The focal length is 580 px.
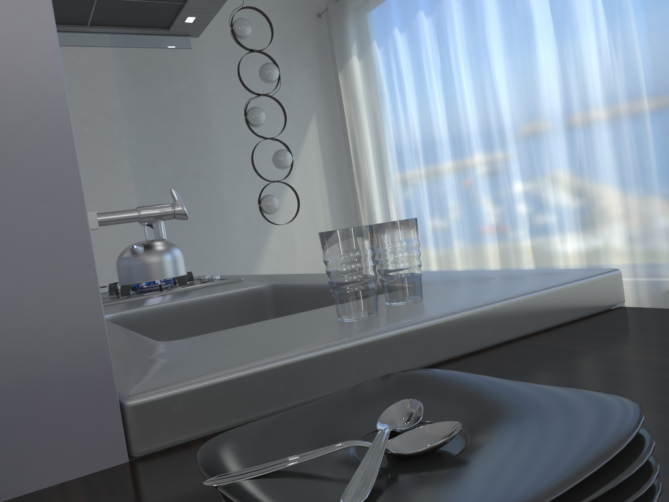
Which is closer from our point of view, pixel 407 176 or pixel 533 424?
pixel 533 424

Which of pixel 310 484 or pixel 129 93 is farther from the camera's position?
pixel 129 93

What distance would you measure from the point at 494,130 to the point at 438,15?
97 cm

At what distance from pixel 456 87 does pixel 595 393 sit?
403 cm

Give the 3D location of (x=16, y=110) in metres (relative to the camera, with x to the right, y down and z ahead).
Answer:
(-0.26, -0.12, 0.48)

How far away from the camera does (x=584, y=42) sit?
127 inches

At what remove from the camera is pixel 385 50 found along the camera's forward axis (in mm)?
4698

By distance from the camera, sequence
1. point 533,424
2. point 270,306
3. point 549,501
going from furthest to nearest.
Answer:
point 270,306
point 533,424
point 549,501

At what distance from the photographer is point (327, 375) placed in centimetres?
61

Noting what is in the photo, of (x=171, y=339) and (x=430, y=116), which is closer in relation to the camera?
(x=171, y=339)

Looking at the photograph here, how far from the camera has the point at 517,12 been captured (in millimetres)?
3553

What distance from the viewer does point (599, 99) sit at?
316cm

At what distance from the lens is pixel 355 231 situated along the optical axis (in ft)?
2.38

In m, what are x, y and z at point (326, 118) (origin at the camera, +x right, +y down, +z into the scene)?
(-0.07, -1.26, 5.54)

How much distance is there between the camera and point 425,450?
33cm

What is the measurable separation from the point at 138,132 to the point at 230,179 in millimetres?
844

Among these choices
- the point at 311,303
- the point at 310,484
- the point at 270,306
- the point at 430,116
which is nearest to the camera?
the point at 310,484

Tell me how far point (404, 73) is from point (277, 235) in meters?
1.78

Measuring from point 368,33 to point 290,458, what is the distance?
16.4 ft

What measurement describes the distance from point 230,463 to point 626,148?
3219 mm

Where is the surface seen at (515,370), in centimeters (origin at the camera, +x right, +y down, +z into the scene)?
(19, 13, 61)

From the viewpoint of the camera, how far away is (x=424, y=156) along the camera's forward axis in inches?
175

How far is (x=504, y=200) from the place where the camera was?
3.88m
